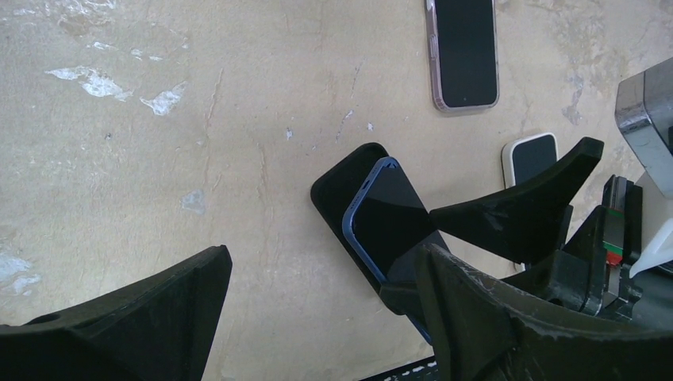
### At what distance from the camera does the black case seen at x=340, y=191 appear?
0.276 m.

### whats closer to the camera the beige table seen at x=159, y=182 or the point at x=133, y=302
The point at x=133, y=302.

### The point at x=627, y=164 or the point at x=242, y=174, farther from camera?
The point at x=627, y=164.

### Could you work out the distance between the black case seen at x=340, y=191 and the phone seen at x=389, y=218?
0.045 m.

### How far are the beige table seen at x=159, y=182 and the point at x=621, y=260 from each other?
0.258 m.

### How much distance separates the camera from the phone seen at x=389, y=218?
0.267 m.

